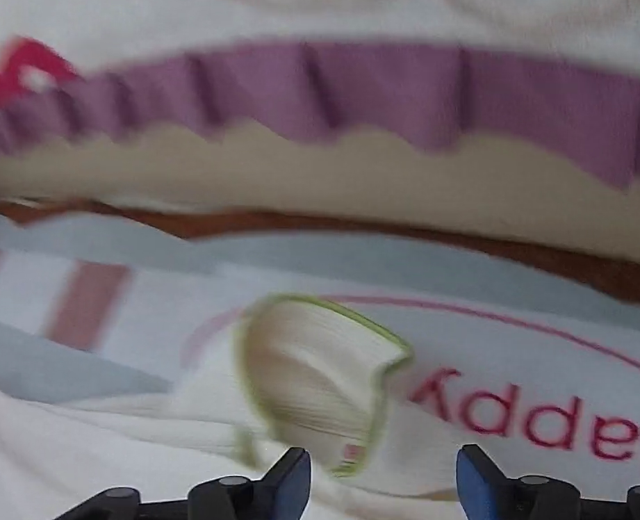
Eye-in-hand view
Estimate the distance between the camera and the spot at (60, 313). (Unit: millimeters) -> 350 mm
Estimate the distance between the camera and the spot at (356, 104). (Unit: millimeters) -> 199 mm
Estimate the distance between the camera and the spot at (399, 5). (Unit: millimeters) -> 154 mm
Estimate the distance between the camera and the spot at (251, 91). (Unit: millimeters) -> 214 mm
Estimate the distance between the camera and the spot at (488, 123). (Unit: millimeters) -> 180 mm
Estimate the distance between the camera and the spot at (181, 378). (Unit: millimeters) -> 275 mm
